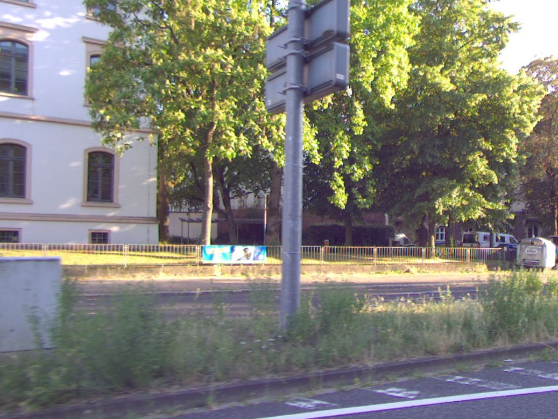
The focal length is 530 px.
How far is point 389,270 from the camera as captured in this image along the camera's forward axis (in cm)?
2166

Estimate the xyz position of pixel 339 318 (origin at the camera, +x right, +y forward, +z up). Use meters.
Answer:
(0.70, 6.02, -1.20)

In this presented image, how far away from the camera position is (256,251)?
20872 millimetres

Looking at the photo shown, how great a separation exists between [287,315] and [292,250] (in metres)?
0.89

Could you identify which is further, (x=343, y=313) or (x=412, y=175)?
(x=412, y=175)

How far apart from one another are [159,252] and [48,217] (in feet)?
18.4

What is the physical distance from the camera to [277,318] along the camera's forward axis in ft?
21.0

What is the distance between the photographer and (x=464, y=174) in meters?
24.7

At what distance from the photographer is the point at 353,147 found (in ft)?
77.1

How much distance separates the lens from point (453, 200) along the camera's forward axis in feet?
78.1

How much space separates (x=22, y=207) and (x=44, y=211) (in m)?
0.83

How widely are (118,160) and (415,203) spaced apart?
13.9 metres

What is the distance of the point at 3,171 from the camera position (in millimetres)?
28277

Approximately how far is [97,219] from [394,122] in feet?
47.6

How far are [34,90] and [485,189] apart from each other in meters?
20.9

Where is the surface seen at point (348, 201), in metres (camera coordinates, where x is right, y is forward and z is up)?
(3.73, 27.78, 0.39)

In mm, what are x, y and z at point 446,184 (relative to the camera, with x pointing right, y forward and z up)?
(7937, 24390, 1123)

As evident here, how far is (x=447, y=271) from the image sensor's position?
2164 centimetres

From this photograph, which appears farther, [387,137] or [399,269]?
[387,137]

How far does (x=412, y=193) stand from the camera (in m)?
25.4

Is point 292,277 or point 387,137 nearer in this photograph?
point 292,277

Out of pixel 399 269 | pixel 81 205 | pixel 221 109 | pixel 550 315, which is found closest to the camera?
pixel 550 315

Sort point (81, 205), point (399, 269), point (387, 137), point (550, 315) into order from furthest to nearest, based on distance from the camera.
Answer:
point (387, 137) → point (81, 205) → point (399, 269) → point (550, 315)
